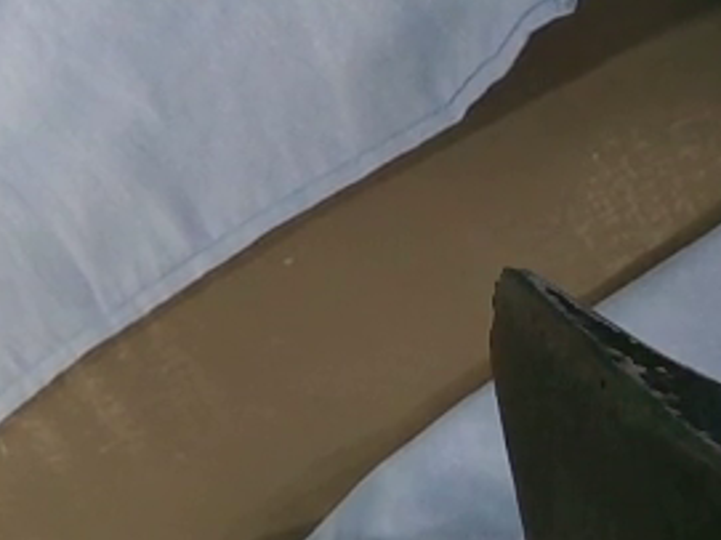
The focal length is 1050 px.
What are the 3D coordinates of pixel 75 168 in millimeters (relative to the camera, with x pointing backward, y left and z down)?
(-252, 70, -25)

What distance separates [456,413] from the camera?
0.25 metres

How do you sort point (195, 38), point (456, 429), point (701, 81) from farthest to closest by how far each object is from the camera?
point (456, 429) > point (195, 38) > point (701, 81)

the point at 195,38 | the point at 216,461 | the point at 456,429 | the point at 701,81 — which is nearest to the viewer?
the point at 701,81

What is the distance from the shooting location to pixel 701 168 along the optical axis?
21.0 centimetres

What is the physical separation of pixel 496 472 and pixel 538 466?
12.6 centimetres

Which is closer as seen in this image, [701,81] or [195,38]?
[701,81]

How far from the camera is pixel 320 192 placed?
23.6cm

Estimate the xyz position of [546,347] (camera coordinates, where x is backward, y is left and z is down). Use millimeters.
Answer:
(-126, -21, 9)

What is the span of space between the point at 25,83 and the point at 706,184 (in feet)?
0.51

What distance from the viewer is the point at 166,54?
23.0cm

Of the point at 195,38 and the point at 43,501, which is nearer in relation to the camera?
the point at 195,38

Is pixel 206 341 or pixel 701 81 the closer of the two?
pixel 701 81

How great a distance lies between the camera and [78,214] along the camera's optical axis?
258mm

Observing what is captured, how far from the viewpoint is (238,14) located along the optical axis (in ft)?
0.72

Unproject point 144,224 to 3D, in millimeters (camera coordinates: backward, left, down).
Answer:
(-254, 53, -11)

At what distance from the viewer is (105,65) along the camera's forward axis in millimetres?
235

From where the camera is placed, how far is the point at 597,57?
0.20m

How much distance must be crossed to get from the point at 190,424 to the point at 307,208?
0.08 m

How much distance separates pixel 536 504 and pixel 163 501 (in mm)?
186

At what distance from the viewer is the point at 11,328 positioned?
0.28 metres

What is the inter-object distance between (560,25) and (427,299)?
0.231ft

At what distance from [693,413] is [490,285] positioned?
13.7cm
